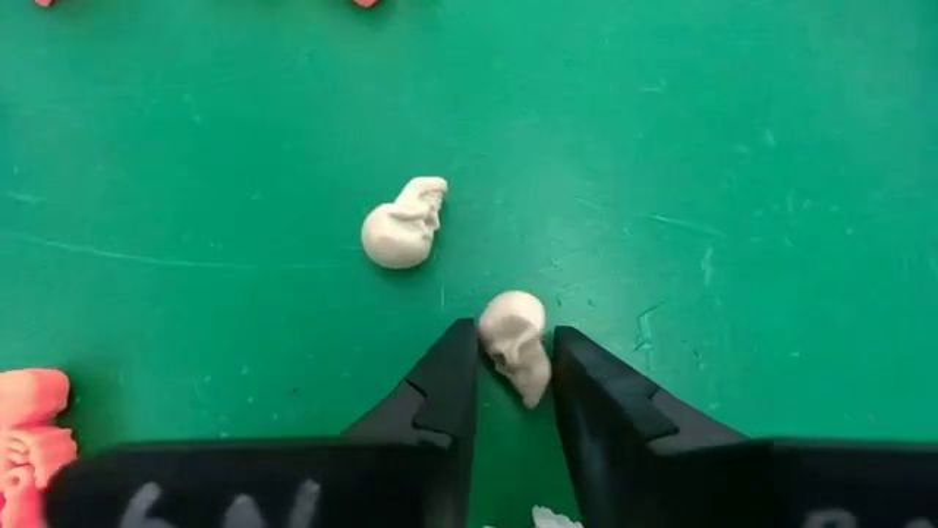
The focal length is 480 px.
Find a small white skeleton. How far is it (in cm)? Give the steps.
Pixel: (402, 222)
Opposite edges: (391, 267), (411, 181)
Size in the image = √((411 - 391)² + (267 - 181)²) = 88 px
Actual size ≈ 2.1 cm
Depth = focal length · actual size / size in the image = 480 · 2.1 / 88 = 11.5 cm
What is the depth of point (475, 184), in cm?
11.8
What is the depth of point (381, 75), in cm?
12.6
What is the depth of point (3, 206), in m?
0.117
